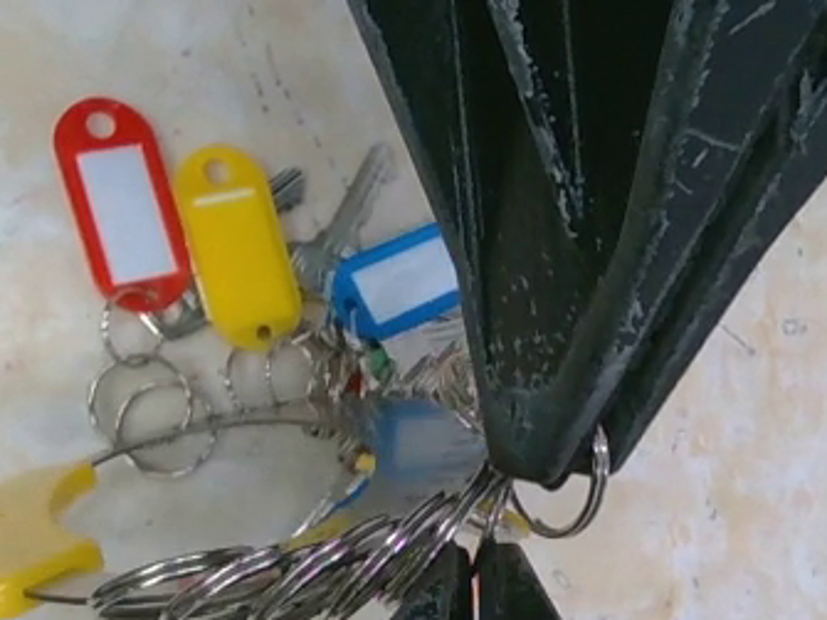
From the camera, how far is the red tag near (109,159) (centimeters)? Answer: Around 21.7 centimeters
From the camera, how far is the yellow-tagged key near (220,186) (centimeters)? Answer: Around 22.6 centimeters
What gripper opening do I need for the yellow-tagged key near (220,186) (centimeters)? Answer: Around 2.2 centimeters
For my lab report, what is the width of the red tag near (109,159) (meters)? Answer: Around 0.021 meters
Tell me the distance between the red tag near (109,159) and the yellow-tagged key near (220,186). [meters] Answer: Around 0.025 meters
